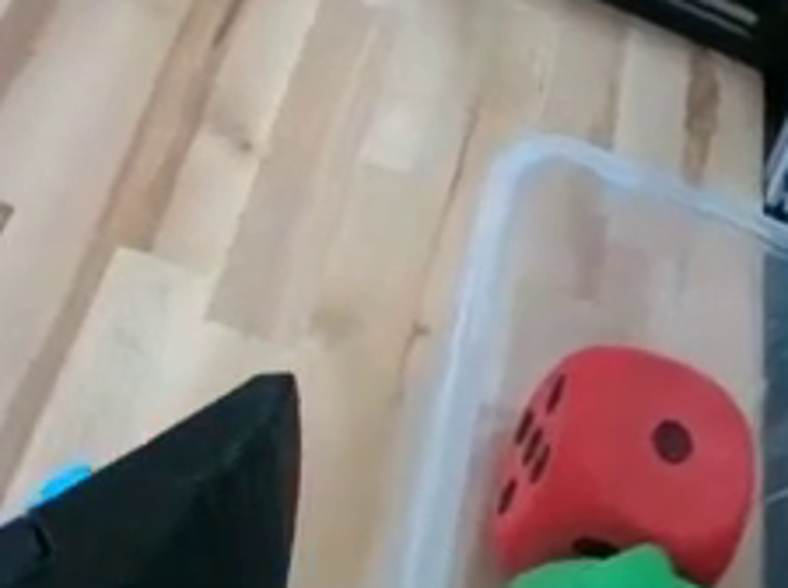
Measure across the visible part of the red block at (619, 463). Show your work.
True size ≈ 10.0 cm
Opposite edges: (507, 455), (755, 473)
Apparent size = √((755 - 507)² + (473 - 455)²) = 249 px
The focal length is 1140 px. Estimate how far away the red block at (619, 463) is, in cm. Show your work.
Depth = focal length · true size / apparent size = 1140 · 10.0 / 249 = 45.8 cm
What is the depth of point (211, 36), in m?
0.557
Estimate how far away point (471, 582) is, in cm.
45.4
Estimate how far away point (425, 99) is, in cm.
59.1
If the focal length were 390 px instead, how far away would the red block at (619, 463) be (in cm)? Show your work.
Depth = focal length · true size / apparent size = 390 · 10.0 / 249 = 15.7 cm
